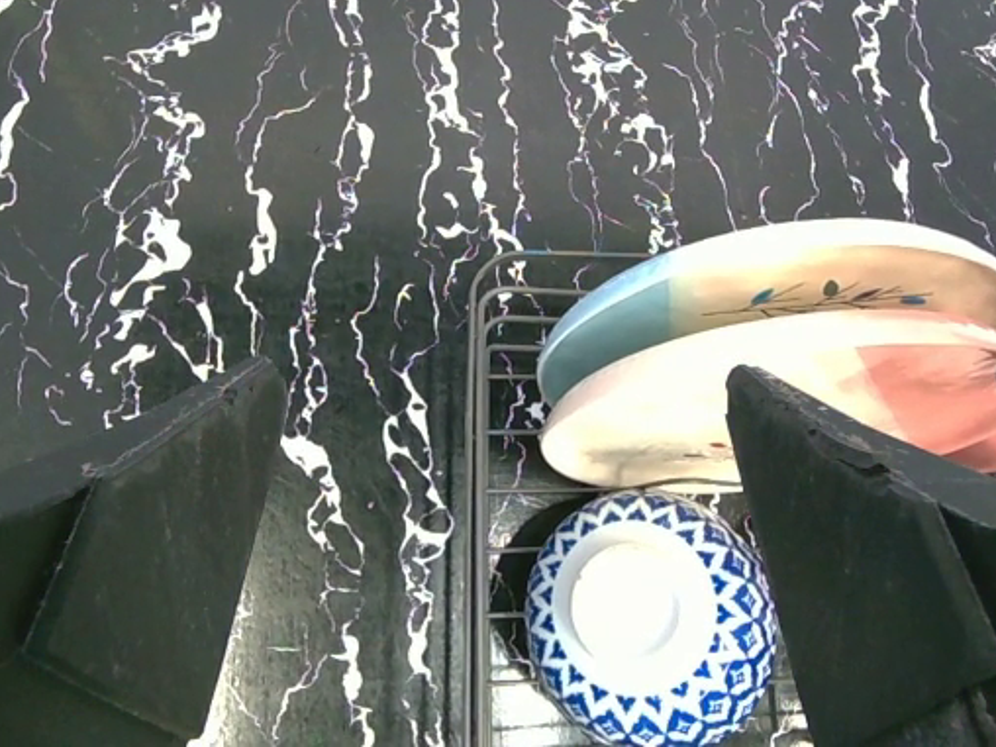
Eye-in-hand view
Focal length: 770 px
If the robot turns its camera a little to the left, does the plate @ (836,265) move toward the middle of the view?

no

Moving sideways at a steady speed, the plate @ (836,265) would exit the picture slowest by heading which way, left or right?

left

